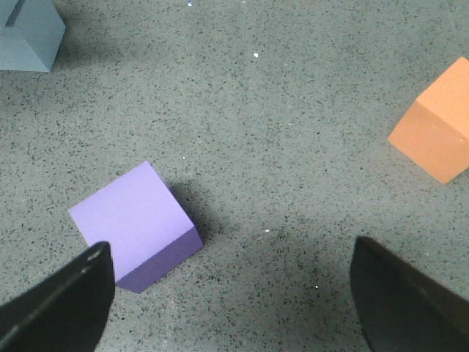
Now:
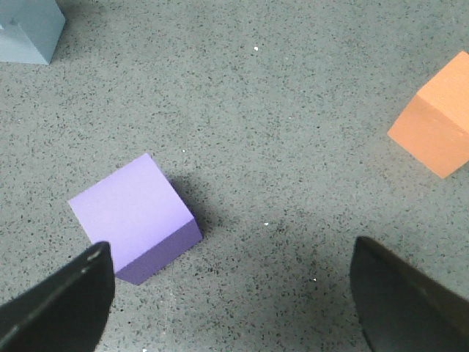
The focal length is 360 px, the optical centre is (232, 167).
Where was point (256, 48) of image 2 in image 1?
[255, 55]
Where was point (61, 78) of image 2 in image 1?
[62, 85]
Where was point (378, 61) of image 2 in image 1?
[377, 67]
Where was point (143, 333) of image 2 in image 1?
[144, 341]
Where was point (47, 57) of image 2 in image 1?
[48, 65]
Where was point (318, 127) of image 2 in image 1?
[318, 133]
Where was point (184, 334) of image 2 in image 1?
[185, 342]
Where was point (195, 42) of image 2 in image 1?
[194, 49]
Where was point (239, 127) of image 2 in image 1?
[239, 134]
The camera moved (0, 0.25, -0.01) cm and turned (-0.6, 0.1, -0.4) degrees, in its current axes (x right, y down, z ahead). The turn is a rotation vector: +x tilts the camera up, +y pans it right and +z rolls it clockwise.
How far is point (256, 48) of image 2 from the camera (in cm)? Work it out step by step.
Match in image 1: (255, 55)
Lens distortion: small
Corrected for the turn = (255, 55) rotated by (0.6, -0.1, 0.4) degrees = (255, 51)
Shift in y = 51 - 48 = 3 px, too small to triangulate
Depth by eye ≈ 36.3 cm
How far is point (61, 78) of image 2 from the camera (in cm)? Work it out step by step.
Match in image 1: (62, 85)
Lens distortion: small
Corrected for the turn = (62, 85) rotated by (0.6, -0.1, 0.4) degrees = (61, 80)
Shift in y = 80 - 78 = 2 px, too small to triangulate
Depth by eye ≈ 35.1 cm
